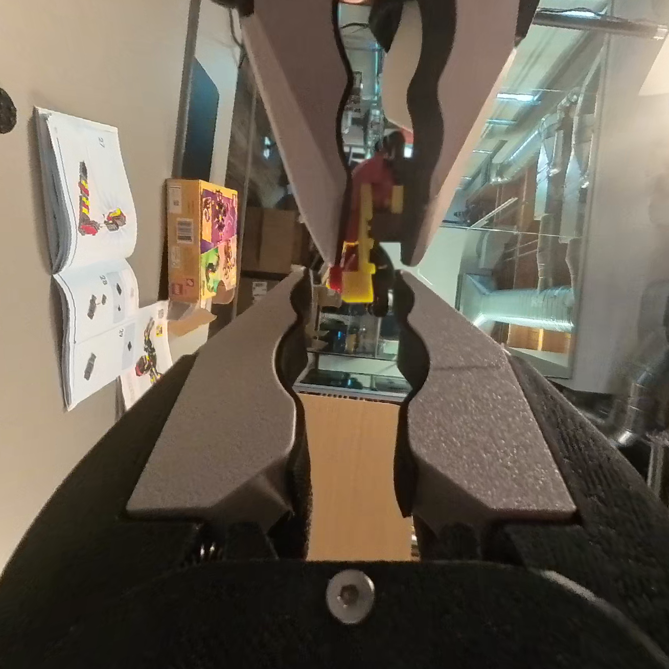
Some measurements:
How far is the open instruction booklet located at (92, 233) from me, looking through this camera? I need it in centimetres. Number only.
38.2
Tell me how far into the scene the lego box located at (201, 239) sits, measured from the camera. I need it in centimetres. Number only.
54.3
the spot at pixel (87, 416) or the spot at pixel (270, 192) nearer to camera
spot at pixel (87, 416)
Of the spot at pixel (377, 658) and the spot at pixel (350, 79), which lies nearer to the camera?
spot at pixel (377, 658)
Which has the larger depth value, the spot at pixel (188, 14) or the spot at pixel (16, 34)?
spot at pixel (188, 14)
